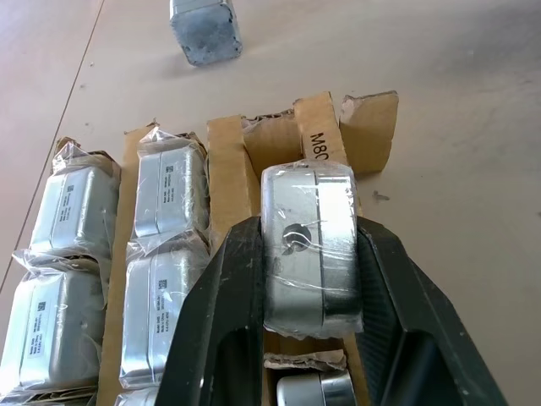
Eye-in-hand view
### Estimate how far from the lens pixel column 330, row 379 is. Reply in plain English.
Pixel column 330, row 379 has a depth from the camera of 9.9 cm.

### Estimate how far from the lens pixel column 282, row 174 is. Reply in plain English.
Pixel column 282, row 174 has a depth from the camera of 8.5 cm.

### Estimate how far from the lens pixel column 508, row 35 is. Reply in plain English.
Pixel column 508, row 35 has a depth from the camera of 20.1 cm.

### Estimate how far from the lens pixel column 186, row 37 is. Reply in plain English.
Pixel column 186, row 37 has a depth from the camera of 21.1 cm.

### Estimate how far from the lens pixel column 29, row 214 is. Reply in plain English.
Pixel column 29, row 214 has a depth from the camera of 19.7 cm.

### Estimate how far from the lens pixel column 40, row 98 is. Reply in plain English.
Pixel column 40, row 98 has a depth from the camera of 24.3 cm.

